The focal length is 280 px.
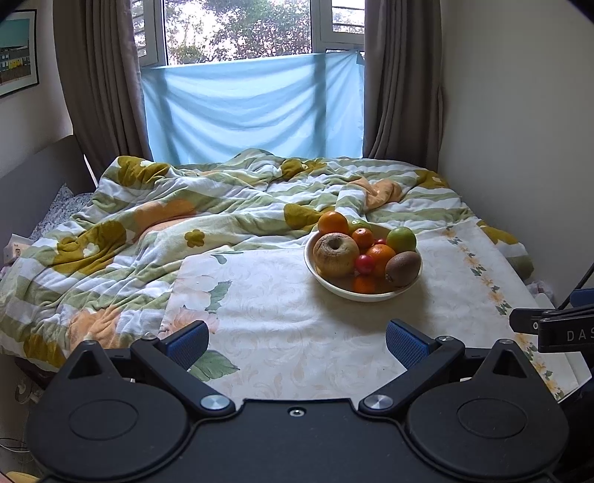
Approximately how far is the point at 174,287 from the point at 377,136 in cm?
138.2

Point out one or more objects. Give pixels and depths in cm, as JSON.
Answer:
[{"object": "flowered cloth", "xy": [282, 315], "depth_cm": 39.0}, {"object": "small red fruit", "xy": [365, 263], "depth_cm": 39.2}, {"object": "white bowl", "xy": [366, 295], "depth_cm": 36.9}, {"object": "green apple", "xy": [402, 239], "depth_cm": 42.6}, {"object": "kiwi", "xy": [403, 268], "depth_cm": 36.8}, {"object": "wrinkled brown apple", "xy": [335, 254], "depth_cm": 40.2}]

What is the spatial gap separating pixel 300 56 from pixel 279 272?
53.62 inches

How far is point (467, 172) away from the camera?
1117mm

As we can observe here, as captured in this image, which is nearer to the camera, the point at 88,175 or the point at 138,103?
the point at 138,103

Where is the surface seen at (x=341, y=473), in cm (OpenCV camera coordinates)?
(0.8, 4.0, 4.0)

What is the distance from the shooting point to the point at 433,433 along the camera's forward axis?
46 millimetres

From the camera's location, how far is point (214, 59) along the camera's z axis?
46.86 inches

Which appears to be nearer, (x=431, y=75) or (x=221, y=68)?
(x=431, y=75)

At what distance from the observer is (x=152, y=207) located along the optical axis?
88.4cm

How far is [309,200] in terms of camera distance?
1028 millimetres

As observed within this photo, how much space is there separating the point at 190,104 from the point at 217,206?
0.840 m

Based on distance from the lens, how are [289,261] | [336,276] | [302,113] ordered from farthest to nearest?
[302,113] > [289,261] > [336,276]

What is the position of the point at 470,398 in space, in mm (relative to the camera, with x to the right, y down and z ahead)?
(45, 36, 55)

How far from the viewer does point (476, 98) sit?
2.948ft

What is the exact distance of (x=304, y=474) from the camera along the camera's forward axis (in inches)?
1.60

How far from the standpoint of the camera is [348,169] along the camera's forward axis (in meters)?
1.179

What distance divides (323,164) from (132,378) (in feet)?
4.099
